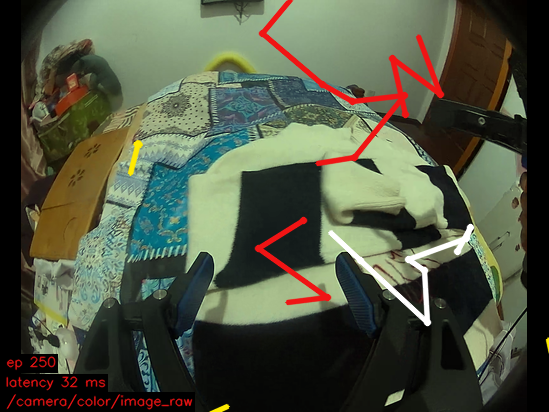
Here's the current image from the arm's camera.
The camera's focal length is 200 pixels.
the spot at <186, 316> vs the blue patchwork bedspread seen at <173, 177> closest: spot at <186, 316>
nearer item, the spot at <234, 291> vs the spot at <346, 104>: spot at <234, 291>
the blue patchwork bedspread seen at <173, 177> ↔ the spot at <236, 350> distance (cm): 36.1
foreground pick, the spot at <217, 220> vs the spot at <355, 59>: spot at <217, 220>
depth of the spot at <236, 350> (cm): 12.5
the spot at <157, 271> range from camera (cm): 20.7
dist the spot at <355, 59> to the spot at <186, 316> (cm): 184.6
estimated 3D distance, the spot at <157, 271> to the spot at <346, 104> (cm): 66.9
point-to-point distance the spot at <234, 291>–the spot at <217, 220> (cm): 8.6
